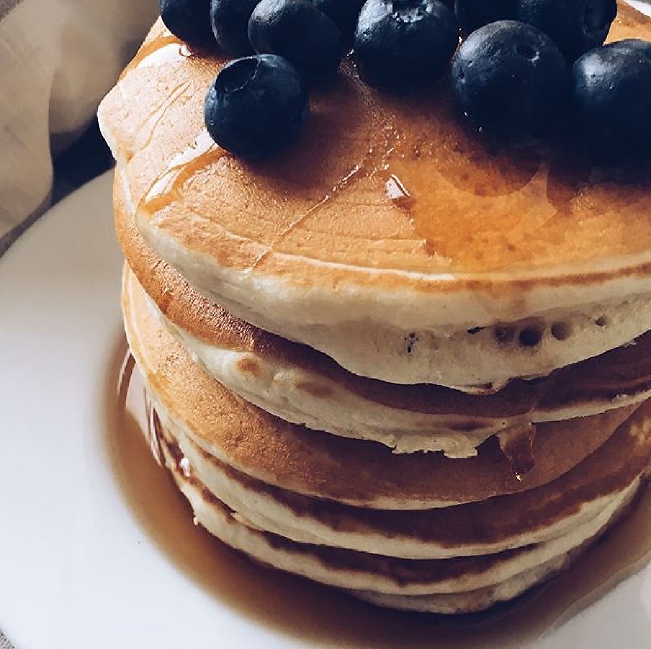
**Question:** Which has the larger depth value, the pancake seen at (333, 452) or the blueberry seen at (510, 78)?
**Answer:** The pancake.

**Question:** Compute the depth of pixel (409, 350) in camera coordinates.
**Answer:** 20.2cm.

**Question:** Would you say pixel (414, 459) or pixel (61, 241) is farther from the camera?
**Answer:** Pixel (61, 241).

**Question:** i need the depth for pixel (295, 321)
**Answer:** 20.0cm.

